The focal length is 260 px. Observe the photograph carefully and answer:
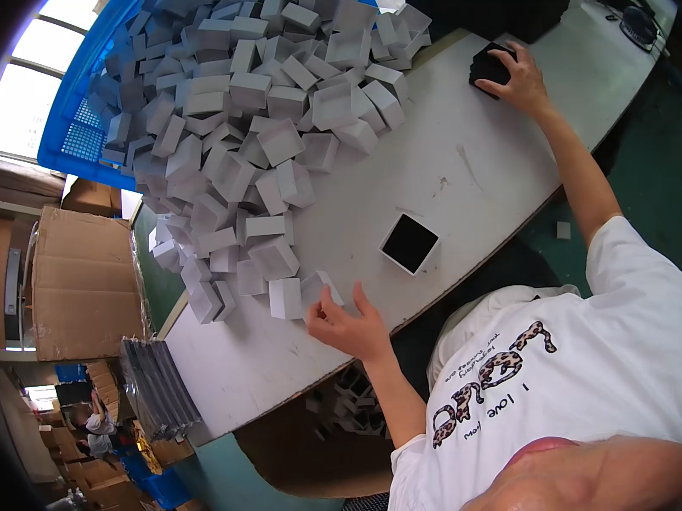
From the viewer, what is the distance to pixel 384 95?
1.340 ft

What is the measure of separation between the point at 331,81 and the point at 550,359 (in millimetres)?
554

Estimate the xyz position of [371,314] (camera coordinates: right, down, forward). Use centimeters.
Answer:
(4.7, 9.2, 40.1)

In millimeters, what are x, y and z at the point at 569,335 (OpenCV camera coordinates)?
(222, 80, 176)

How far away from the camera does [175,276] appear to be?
2.442 feet

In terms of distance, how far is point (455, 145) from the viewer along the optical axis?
0.428 meters

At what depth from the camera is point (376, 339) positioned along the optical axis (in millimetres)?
385

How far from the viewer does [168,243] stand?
0.692 metres

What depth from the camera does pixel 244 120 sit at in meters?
0.540

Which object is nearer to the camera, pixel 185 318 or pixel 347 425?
pixel 185 318

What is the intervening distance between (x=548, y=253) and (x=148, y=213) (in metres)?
1.822

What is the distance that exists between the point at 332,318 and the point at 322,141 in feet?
1.283

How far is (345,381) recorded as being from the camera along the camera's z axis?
1.165m

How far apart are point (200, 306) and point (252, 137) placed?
0.415 meters

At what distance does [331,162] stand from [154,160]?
44.5cm

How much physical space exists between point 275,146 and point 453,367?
1.644 ft

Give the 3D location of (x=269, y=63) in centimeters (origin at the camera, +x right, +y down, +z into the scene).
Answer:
(-15.2, -37.9, 40.6)

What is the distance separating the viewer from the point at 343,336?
382mm

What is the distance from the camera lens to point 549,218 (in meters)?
0.905
